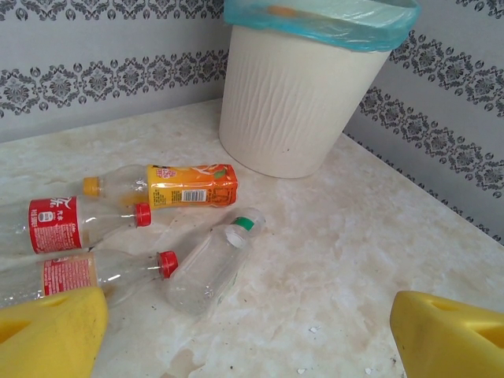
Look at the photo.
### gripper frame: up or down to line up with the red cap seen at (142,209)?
down

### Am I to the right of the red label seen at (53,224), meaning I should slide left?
yes

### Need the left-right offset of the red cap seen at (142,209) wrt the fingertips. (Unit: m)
left 0.133 meters

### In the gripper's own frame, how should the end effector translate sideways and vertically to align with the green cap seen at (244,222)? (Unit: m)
left 0.006 meters, then down 0.142 meters

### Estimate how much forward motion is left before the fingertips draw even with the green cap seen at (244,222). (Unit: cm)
around 27.8 centimeters

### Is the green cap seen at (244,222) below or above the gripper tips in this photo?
above

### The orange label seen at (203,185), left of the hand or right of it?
left

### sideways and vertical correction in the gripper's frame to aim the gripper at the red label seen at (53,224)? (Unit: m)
left 0.208 meters, then down 0.102 meters

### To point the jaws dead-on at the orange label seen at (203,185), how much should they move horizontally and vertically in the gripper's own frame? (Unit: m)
left 0.062 meters, then down 0.107 meters

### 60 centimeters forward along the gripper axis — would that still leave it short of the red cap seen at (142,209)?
no

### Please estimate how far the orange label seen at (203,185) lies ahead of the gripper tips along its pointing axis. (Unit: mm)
around 317 millimeters

